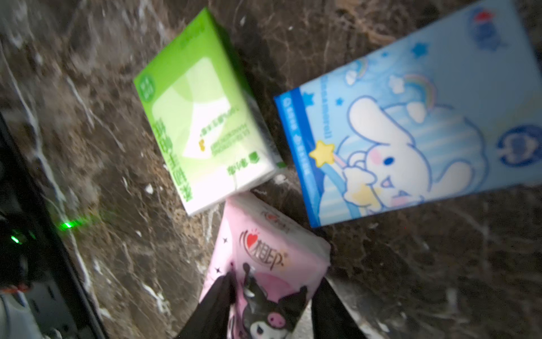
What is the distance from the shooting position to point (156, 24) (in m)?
0.122

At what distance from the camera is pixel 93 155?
0.156 metres

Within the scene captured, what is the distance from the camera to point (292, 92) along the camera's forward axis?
0.074 metres

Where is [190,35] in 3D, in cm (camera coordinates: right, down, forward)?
(-3.4, -5.6, 8.2)

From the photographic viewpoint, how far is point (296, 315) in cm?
8.2

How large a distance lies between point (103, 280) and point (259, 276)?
0.573 feet

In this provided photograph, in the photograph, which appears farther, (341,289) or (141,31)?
(141,31)

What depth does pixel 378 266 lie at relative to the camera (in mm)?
94

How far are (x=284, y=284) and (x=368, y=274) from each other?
0.047 meters

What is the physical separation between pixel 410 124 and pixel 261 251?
7.0 centimetres

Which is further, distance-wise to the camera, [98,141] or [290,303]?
[98,141]

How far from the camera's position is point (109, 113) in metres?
0.145

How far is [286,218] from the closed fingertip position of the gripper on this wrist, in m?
0.031

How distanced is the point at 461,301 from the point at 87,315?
290 millimetres

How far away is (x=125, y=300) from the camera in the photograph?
16.3cm

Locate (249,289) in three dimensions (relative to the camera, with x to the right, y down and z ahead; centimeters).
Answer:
(-0.8, 4.8, 8.5)

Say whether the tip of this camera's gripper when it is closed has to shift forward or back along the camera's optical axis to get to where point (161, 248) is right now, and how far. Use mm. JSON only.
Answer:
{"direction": "forward", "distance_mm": 47}

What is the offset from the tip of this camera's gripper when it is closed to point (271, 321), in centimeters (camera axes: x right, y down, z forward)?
(0.1, 1.0, -1.2)

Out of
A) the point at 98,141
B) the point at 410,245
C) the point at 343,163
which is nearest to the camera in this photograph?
the point at 343,163

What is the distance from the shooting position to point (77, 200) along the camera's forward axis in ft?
0.559

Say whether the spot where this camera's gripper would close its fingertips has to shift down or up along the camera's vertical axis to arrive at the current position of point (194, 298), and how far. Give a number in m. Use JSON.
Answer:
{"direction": "down", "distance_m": 0.033}

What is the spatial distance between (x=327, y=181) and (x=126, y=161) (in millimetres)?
149

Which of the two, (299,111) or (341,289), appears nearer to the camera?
(299,111)

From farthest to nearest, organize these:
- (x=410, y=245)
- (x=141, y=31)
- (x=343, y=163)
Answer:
(x=141, y=31) → (x=410, y=245) → (x=343, y=163)

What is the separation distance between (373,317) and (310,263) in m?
0.054

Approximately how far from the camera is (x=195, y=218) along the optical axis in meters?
0.128

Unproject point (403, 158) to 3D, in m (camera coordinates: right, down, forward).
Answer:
(0.044, -0.005, 0.062)
